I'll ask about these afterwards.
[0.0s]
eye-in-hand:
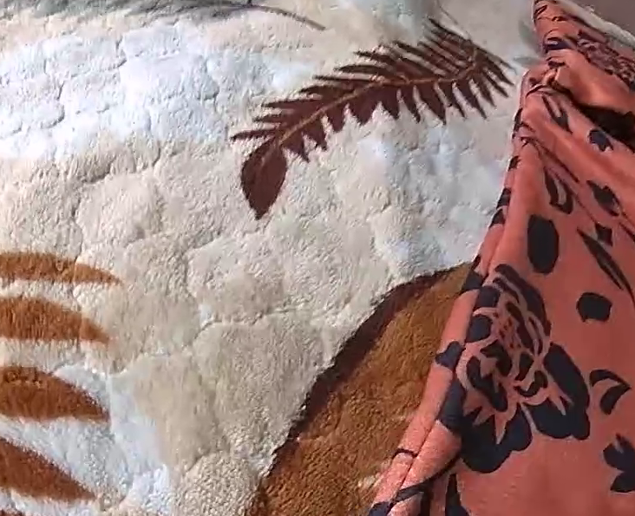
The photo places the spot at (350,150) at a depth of 7.5 in.
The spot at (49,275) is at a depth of 5.3 in.
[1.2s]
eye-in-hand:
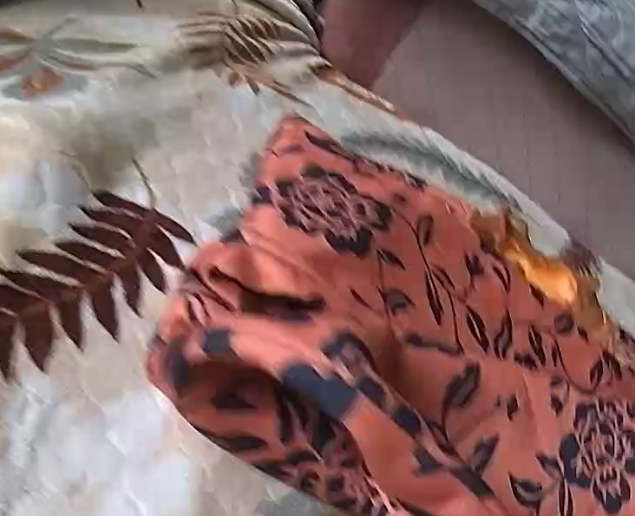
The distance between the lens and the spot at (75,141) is 9.9 in.
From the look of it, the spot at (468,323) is 12.3 in from the camera.
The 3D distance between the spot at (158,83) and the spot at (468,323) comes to 10.3 in.
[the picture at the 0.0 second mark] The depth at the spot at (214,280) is 5.7 in.
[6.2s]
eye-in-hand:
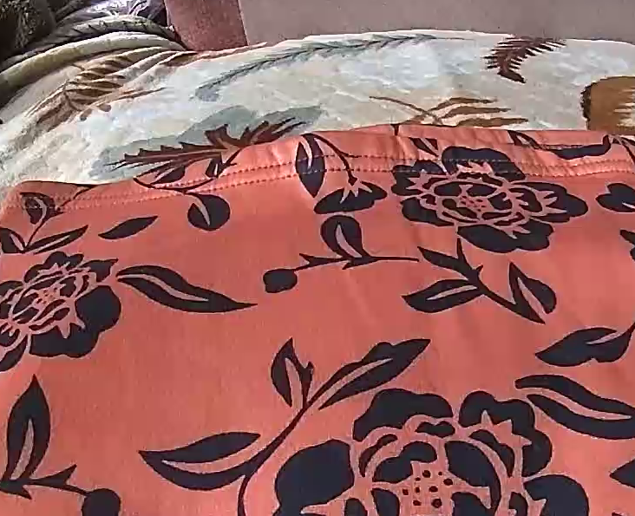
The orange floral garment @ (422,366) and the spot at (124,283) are 4.0 in apart.
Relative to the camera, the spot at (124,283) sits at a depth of 6.8 in.
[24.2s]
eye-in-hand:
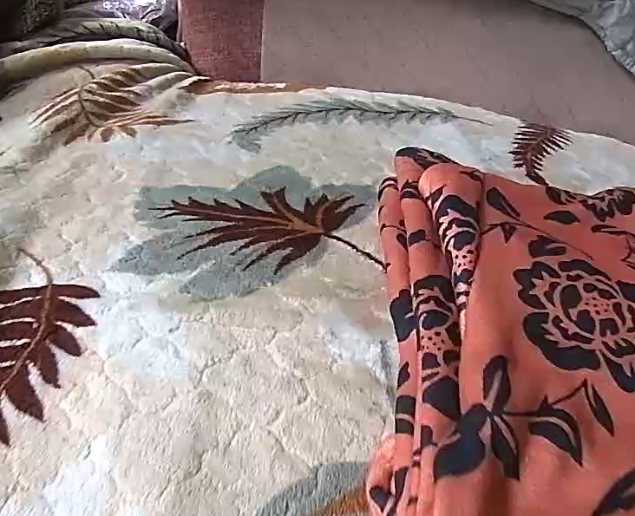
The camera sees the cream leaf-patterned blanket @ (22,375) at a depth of 6.8 in.
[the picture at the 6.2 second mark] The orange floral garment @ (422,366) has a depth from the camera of 5.4 in.
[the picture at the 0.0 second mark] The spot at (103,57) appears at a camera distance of 7.7 in.
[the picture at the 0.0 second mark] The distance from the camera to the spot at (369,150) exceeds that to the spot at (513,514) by 2.8 in.
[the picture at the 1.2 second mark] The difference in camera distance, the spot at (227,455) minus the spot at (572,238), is -14.9 in.
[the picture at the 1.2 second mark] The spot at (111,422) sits 7.3 in from the camera.
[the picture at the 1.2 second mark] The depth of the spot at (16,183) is 8.6 in.
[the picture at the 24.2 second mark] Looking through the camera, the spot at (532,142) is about 16.9 in away.
